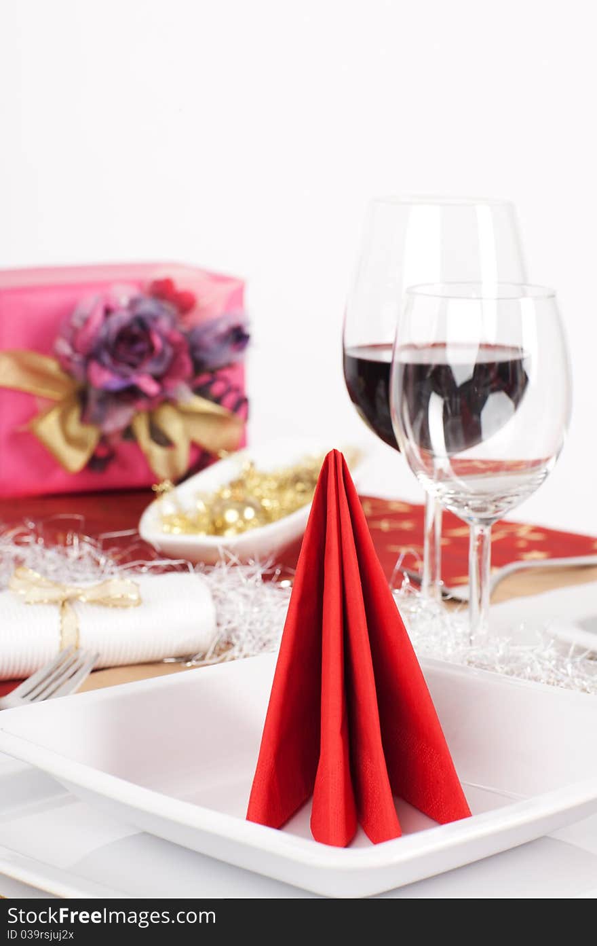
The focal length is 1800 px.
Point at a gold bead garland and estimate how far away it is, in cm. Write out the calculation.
Location: (245, 500)
Edge pixels: (161, 524), (356, 458)
Size in pixels = √((356 − 161)² + (524 − 458)²) = 206 px
Actual size ≈ 13.3 cm
Depth = focal length × actual size / size in pixels = 1800 × 13.3 / 206 = 116.2 cm
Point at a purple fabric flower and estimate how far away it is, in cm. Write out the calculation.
Location: (124, 356)
Edge pixels: (108, 294), (137, 409)
Size in pixels = √((137 − 108)² + (409 − 294)²) = 119 px
Actual size ≈ 8.5 cm
Depth = focal length × actual size / size in pixels = 1800 × 8.5 / 119 = 128.6 cm
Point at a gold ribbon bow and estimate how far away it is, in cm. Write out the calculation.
Location: (71, 594)
Edge pixels: (11, 589), (140, 603)
Size in pixels = √((140 − 11)² + (603 − 589)²) = 130 px
Actual size ≈ 6.5 cm
Depth = focal length × actual size / size in pixels = 1800 × 6.5 / 130 = 90.0 cm
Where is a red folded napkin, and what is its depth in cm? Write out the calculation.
Location: (349, 691)
Edge pixels: (329, 453), (374, 842)
Size in pixels = √((374 − 329)² + (842 − 453)²) = 392 px
Actual size ≈ 15.3 cm
Depth = focal length × actual size / size in pixels = 1800 × 15.3 / 392 = 70.3 cm
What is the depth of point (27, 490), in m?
1.307
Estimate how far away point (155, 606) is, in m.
0.898
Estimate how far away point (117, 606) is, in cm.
89.8
